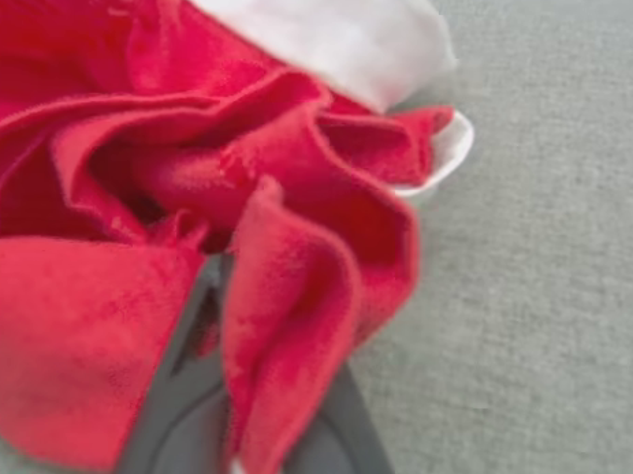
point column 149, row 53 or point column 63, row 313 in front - point column 63, row 313
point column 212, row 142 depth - 12.2cm
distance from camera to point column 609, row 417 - 13.8cm
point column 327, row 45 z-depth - 13.4cm
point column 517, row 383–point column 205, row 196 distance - 7.8cm
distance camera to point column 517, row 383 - 14.5cm
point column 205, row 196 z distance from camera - 11.8cm
